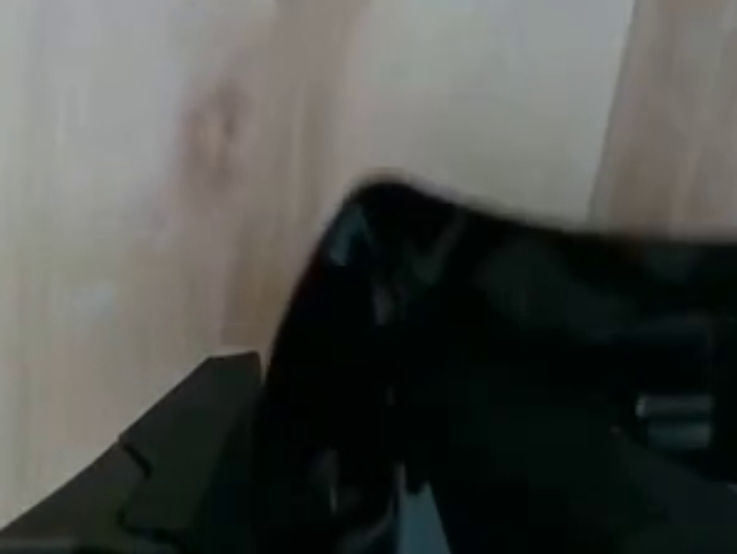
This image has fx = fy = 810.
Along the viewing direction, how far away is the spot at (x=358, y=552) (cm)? 11.4 centimeters
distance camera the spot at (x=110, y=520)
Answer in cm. 6.0 centimeters
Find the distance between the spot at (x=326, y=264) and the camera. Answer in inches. 4.6 inches
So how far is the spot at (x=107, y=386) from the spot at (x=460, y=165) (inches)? 2.5 inches
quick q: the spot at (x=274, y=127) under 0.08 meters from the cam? no
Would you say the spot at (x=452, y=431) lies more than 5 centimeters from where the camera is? yes
